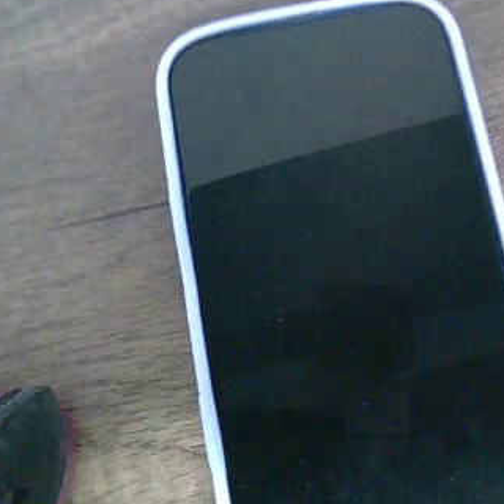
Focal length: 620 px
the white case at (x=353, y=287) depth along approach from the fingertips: 0.046 m.
